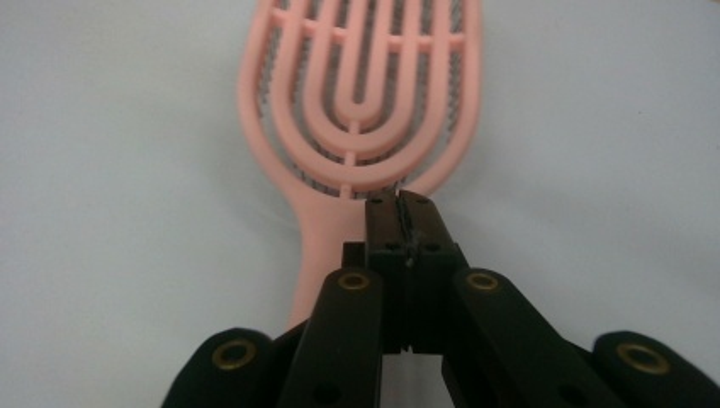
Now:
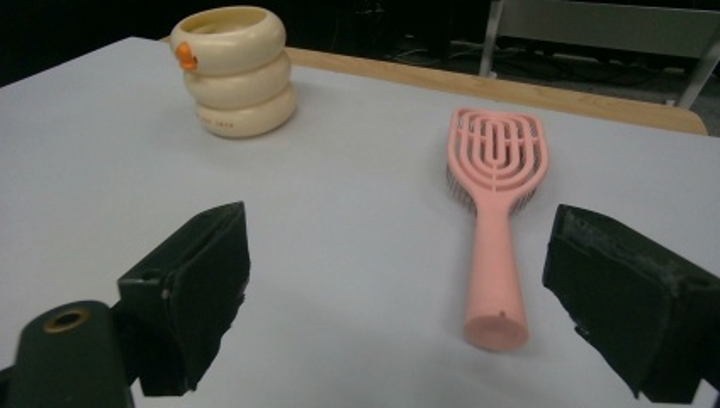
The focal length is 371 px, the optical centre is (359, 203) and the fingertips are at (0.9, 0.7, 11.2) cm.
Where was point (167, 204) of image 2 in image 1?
out of view
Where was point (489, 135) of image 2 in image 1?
[356, 23]
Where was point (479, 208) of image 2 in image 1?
[306, 246]
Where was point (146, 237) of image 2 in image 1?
out of view
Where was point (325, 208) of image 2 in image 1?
out of view
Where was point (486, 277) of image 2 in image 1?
out of view
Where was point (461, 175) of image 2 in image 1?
[266, 157]
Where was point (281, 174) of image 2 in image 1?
out of view
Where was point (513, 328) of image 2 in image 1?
out of view
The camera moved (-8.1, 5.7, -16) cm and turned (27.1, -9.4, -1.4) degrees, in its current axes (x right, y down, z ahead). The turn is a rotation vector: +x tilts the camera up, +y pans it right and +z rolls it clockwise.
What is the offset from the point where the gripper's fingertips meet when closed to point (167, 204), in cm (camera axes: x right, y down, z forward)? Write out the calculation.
In image 1: out of view, so can't triangulate
Estimated depth ≈ 30.0 cm
Right of the camera ≈ -15.7 cm
Down from the camera ≈ 0.1 cm
Offset = (right, down, depth) − fingertips = (-15.7, 0.1, 30.0) − (0.9, 0.7, 11.2) = (-16.6, -0.6, 18.8) cm
Between the fingers? no
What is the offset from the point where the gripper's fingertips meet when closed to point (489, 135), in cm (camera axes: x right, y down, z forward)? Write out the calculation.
In image 1: (356, 23)
Lens distortion: small
Without the rotation = (356, 23) rotated by (-27.1, 9.4, 1.4) degrees = (418, 211)
Disparity in y = 211 − 135 = 76 px
Pixels from centre = 211 − 203 = 8 px
Depth = (focal length × move down − pixels from centre × move ahead) ÷ disparity = (371 × 5.7 − 8 × (-16)) ÷ 76 = (2114.7 − (-128)) ÷ 76 = 2242.7 ÷ 76 = 29.5 cm
Right of the camera = (x − centre x) × depth ÷ focal length = (489 − 359) × 29.5 ÷ 371 = 10.3 cm
Down from the camera = (y − centre y) × depth ÷ focal length = (135 − 203) × 29.5 ÷ 371 = -5.4 cm
Offset = (right, down, depth) − fingertips = (10.3, -5.4, 29.5) − (0.9, 0.7, 11.2) = (9.4, -6.1, 18.3) cm
Between the fingers? no
